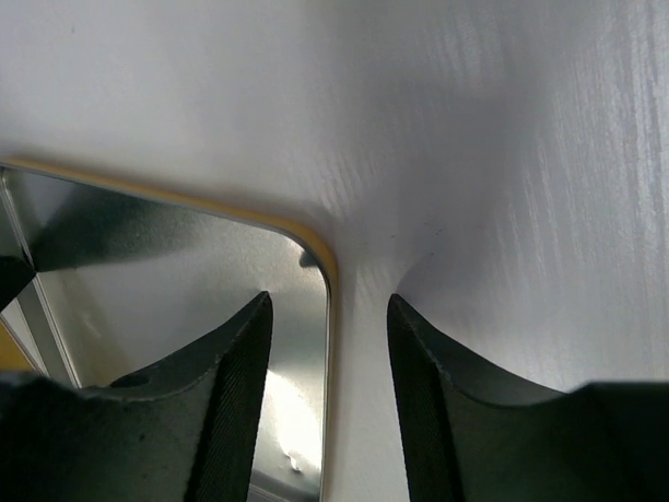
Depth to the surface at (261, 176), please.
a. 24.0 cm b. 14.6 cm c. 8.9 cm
b
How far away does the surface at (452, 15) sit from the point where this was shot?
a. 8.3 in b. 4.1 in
b
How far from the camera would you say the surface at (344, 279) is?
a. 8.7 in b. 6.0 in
b
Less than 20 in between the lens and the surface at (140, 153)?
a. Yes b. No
a
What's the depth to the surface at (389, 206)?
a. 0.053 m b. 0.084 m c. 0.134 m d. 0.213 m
c
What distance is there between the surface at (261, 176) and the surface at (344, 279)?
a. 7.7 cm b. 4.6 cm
b
